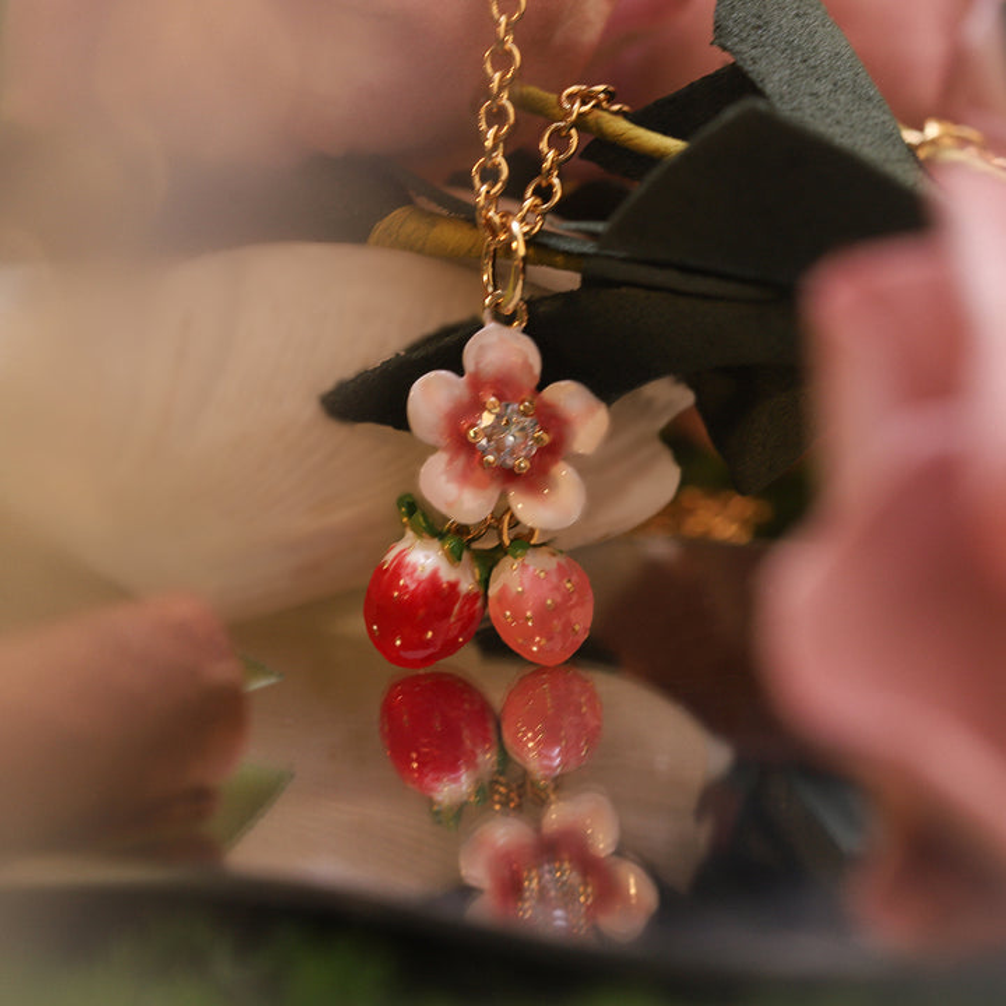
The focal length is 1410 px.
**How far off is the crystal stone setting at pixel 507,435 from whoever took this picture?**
It's 8.5 cm away.

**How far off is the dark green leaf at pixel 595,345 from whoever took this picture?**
It's 8.6 cm away.

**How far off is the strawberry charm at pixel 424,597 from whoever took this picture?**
It's 8.3 cm away.

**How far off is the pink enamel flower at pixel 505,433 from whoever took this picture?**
It's 8.5 cm away.

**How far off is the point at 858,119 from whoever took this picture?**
It's 7.9 cm away.

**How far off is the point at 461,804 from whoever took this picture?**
It's 7.3 cm away.

